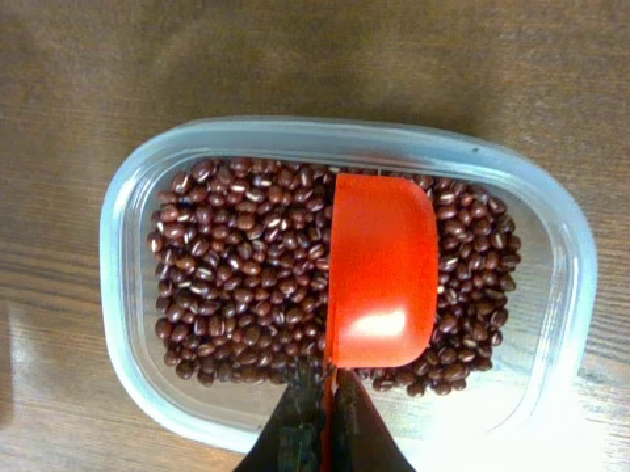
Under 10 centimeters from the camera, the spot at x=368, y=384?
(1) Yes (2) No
2

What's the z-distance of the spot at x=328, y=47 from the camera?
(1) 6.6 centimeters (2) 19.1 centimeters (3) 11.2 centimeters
2

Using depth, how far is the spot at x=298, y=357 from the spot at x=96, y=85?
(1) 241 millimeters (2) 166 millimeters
2

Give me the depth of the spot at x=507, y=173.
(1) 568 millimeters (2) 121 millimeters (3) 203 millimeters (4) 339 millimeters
2

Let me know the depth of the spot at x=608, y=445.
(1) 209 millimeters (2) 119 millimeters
1

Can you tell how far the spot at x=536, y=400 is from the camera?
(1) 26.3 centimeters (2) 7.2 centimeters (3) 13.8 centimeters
3

